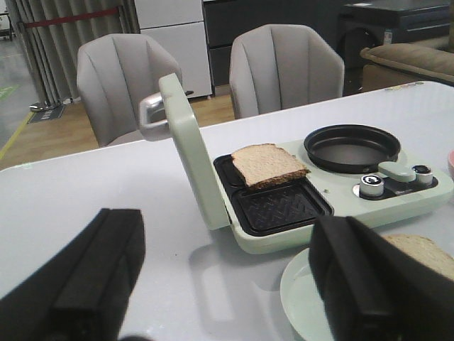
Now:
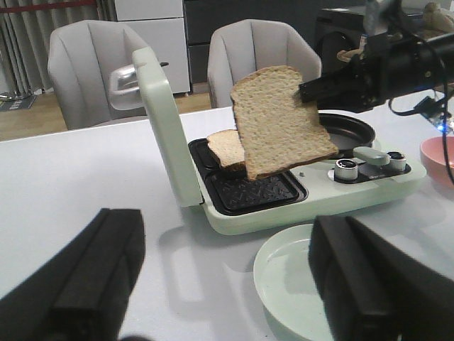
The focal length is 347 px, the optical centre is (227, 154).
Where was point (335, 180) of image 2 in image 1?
[360, 196]
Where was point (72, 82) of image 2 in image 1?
[99, 96]
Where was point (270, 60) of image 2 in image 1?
[291, 65]
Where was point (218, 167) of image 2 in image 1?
[243, 185]
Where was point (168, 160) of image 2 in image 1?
[196, 188]
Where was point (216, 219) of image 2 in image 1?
[243, 239]
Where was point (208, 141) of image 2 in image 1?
[233, 158]
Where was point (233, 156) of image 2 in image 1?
[257, 174]
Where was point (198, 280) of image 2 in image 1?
[228, 300]
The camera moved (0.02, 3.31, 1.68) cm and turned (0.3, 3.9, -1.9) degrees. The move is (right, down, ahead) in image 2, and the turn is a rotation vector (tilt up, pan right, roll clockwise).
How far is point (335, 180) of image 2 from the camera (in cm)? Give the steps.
In image 1: (360, 196)
Lens distortion: small
Without the rotation = (360, 196) rotated by (-0.3, -3.9, 1.9) degrees = (332, 201)
Shift in y = 201 − 180 = 21 px
Pixels from centre = 201 − 154 = 47 px
Depth = (focal length × move down − pixels from centre × move ahead) / shift = (347 × 3.31 − 47 × 1.68) / 21 = (1148.57 − 78.96) / 21 = 1069.61 / 21 = 50.9 cm
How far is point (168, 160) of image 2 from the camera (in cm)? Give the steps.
In image 1: (196, 188)
Lens distortion: small
Without the rotation = (196, 188) rotated by (-0.3, -3.9, 1.9) degrees = (171, 189)
Shift in y = 189 − 160 = 29 px
Pixels from centre = 189 − 154 = 35 px
Depth = (focal length × move down − pixels from centre × move ahead) / shift = (347 × 3.31 − 35 × 1.68) / 29 = (1148.57 − 58.8) / 29 = 1089.77 / 29 = 37.6 cm
